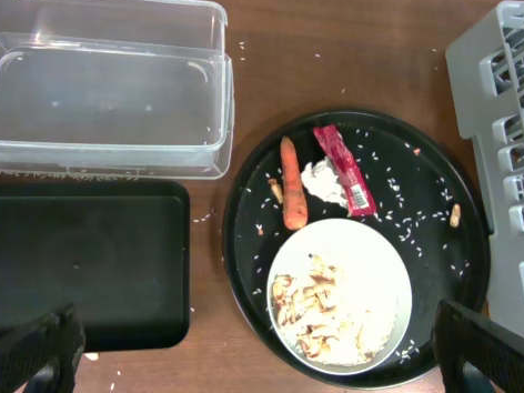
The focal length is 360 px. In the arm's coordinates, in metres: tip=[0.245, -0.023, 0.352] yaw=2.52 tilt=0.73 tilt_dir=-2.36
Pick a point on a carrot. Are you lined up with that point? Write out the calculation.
Carrot: at (295, 213)
Where the gripper would land if it went straight down: (215, 296)
Offset right in the image ≈ 0.094 m
Offset up in the image ≈ 0.101 m
Image right, in the arm's axes = (cos(yaw), sin(yaw)) = (cos(2.52), sin(2.52)) = (-0.813, 0.582)
Image up, in the arm's axes = (-sin(yaw), cos(yaw)) = (-0.582, -0.813)
Move = offset right * image right + offset up * image up = 0.094 * (-0.813, 0.582) + 0.101 * (-0.582, -0.813) = (-0.135, -0.027) m
New position = tip + move = (0.245, -0.023) + (-0.135, -0.027) = (0.110, -0.050) m
Distance to move = sqrt((-0.135)^2 + (-0.027)^2) = 0.138 m
Lined up (within 0.02 m)? 0.138 >= 0.02, so no
